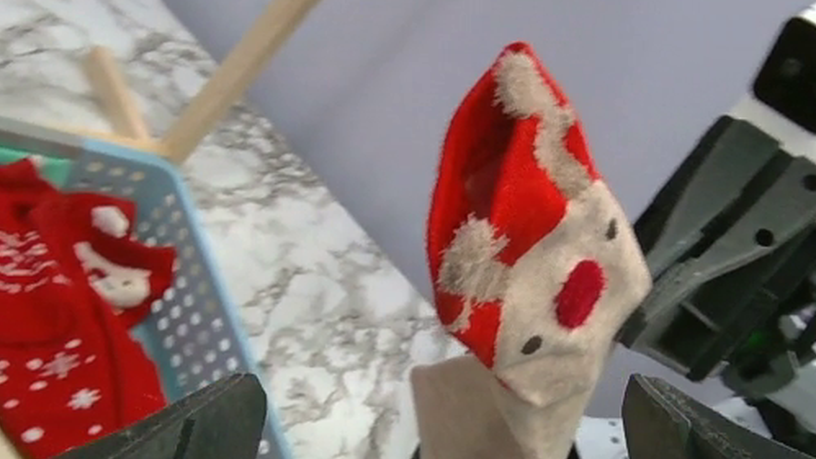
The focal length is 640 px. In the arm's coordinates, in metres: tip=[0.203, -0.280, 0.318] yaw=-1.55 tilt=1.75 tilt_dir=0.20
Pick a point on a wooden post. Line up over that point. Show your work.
Wooden post: at (237, 64)
Going straight down, the gripper lands: below the picture
Gap right in the picture ≈ -0.096 m
Gap up in the picture ≈ 0.387 m
Picture right, in the arm's axes = (cos(yaw), sin(yaw)) = (cos(-1.55), sin(-1.55)) = (0.021, -1.000)
Picture up, in the arm's axes = (-sin(yaw), cos(yaw)) = (1.000, 0.021)
Move = gap right × picture right + gap up × picture up = -0.096 × (0.021, -1.000) + 0.387 × (1.000, 0.021) = (0.385, 0.104) m
New position = tip + move = (0.203, -0.280) + (0.385, 0.104) = (0.588, -0.176) m
Distance to move = √(0.385² + 0.104²) = 0.399 m
Lined up to begin with (within 0.02 m)? 0.399 ≥ 0.02, so no
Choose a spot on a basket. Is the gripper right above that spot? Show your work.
Basket: at (193, 338)
Going straight down, the gripper lands: below the picture
Gap right in the picture ≈ -0.006 m
Gap up in the picture ≈ 0.231 m
Picture right, in the arm's axes = (cos(yaw), sin(yaw)) = (cos(-1.55), sin(-1.55)) = (0.021, -1.000)
Picture up, in the arm's axes = (-sin(yaw), cos(yaw)) = (1.000, 0.021)
Move = gap right × picture right + gap up × picture up = -0.006 × (0.021, -1.000) + 0.231 × (1.000, 0.021) = (0.231, 0.011) m
New position = tip + move = (0.203, -0.280) + (0.231, 0.011) = (0.434, -0.269) m
Distance to move = √(0.231² + 0.011²) = 0.231 m
Lined up (within 0.02 m)? 0.231 ≥ 0.02, so no
